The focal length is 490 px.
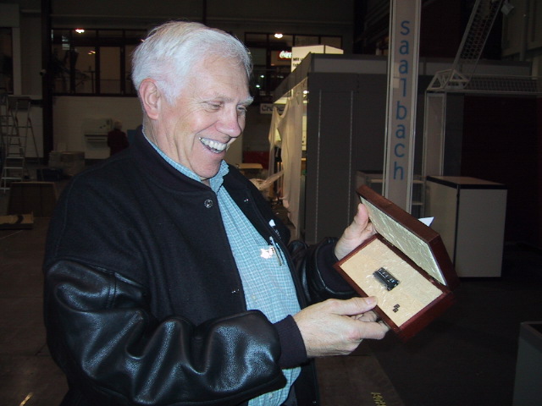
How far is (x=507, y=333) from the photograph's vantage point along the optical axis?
3.51m

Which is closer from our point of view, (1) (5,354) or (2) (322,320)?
(2) (322,320)

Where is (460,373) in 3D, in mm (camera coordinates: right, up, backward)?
(1125, -1015, -2943)

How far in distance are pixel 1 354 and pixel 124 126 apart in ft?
41.1

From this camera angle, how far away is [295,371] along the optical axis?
4.07ft

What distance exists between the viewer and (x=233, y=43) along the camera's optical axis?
44.3 inches

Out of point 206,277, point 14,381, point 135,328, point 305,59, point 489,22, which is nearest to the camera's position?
point 135,328

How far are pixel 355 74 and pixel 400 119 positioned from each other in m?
2.99

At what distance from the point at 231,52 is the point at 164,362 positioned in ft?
2.18

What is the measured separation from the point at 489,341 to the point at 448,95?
3192 millimetres

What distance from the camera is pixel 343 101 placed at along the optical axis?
230 inches

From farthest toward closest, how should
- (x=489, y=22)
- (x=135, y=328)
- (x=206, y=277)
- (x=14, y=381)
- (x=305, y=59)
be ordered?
(x=305, y=59), (x=489, y=22), (x=14, y=381), (x=206, y=277), (x=135, y=328)

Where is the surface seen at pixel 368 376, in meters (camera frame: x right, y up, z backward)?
(0.58, -1.03, -2.92)

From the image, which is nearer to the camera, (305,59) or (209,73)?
(209,73)

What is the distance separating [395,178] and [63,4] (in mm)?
14364

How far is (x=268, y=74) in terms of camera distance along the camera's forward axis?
1556cm

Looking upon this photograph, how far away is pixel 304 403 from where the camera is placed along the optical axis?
49.5 inches

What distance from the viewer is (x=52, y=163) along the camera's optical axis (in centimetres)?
1338

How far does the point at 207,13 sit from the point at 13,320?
12696 millimetres

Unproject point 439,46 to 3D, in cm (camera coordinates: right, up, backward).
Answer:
(286, 264, -838)

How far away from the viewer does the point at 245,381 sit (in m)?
0.86

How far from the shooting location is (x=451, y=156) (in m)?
5.79

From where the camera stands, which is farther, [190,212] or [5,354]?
[5,354]
